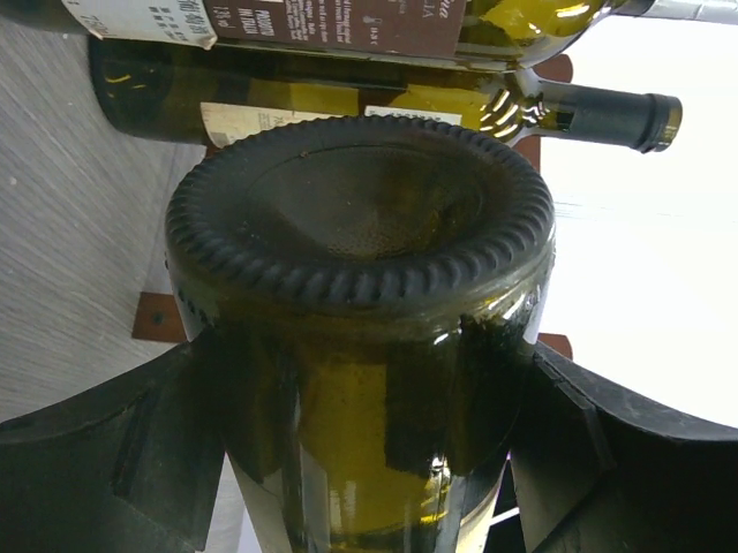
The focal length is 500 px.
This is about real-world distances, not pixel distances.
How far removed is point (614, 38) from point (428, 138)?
2.104ft

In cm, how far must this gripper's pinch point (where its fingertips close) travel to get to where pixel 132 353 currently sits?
21.5

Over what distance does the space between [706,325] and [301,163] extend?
3.064ft

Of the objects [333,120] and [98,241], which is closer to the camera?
[333,120]

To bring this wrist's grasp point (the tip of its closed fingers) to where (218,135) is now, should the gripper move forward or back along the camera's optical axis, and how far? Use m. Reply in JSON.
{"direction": "forward", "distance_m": 0.104}

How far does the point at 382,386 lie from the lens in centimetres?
7.8

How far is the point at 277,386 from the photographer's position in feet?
0.267

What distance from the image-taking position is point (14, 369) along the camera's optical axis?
0.669 ft

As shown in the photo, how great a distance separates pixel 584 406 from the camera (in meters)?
0.087

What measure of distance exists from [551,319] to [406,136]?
79.6cm

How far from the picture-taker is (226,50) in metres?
0.230

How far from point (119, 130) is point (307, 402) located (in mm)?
237

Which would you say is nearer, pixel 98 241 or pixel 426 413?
pixel 426 413

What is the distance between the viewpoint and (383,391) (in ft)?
0.259

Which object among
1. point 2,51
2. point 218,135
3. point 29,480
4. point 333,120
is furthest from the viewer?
point 218,135

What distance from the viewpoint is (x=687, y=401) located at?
2.569 ft

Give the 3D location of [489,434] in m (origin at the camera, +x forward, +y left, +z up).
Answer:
(0.097, -0.024, -0.031)

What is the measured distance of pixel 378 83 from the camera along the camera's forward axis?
0.232 meters

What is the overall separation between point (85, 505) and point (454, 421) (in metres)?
0.060

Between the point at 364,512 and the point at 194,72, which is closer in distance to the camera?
the point at 364,512

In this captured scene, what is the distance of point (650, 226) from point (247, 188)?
96.3 cm

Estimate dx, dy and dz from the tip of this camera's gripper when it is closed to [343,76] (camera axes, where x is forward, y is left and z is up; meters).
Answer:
(0.082, 0.011, 0.112)

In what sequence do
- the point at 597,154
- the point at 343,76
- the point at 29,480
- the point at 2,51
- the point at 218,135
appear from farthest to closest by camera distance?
1. the point at 597,154
2. the point at 218,135
3. the point at 343,76
4. the point at 2,51
5. the point at 29,480

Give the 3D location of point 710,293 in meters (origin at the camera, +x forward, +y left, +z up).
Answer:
(0.847, -0.592, -0.029)

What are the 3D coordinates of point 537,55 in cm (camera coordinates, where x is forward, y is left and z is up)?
(17.2, -5.9, 7.7)

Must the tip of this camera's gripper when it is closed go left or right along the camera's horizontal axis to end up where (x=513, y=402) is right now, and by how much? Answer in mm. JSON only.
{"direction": "right", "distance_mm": 31}

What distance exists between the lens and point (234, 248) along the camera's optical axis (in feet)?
0.273
